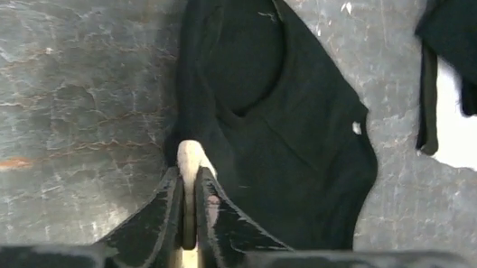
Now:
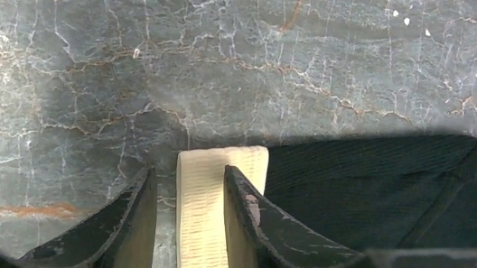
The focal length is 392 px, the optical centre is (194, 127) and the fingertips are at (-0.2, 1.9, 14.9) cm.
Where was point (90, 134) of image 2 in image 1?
[28, 107]
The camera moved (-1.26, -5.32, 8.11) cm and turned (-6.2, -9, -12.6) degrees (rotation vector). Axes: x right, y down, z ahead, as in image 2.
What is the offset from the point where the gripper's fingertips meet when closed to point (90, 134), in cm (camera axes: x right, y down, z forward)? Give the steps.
In image 1: (28, 107)
Lens distortion: small
Corrected for the turn = (28, 107) rotated by (6.2, 9, 12.6) degrees = (107, 38)
Disparity in y = 38 − 134 = -96 px
Pixels from centre = 38 − 127 = -89 px
Depth = (focal length × move down − pixels from centre × move ahead) / disparity = (392 × (-5.32) − (-89) × 8.11) / (-96) = (-2085.44 − (-721.79)) / (-96) = -1363.65 / (-96) = 14.2 cm
Right of the camera = (x − centre x) × depth / focal length = (90 − 194) × 14.2 / 392 = -3.8 cm
Down from the camera = (y − centre y) × depth / focal length = (134 − 127) × 14.2 / 392 = 0.3 cm
From the fingertips = (right, down, depth) − fingertips = (-3.8, 0.3, 14.2) − (-0.2, 1.9, 14.9) = (-3.6, -1.6, -0.7) cm
Between the fingers? maybe
